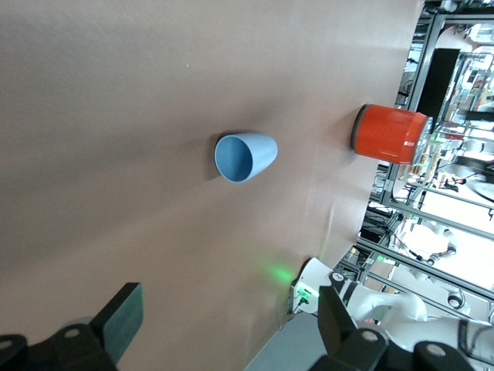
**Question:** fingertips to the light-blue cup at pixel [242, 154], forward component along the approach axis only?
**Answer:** Approx. 36.5 cm.

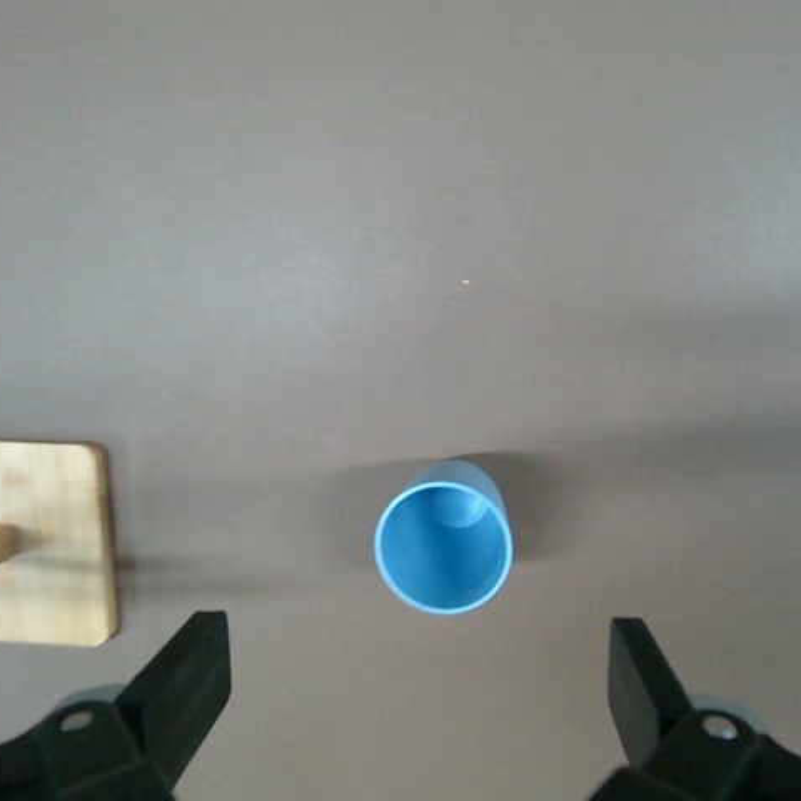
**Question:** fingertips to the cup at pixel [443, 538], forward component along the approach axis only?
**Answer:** Approx. 29.3 cm.

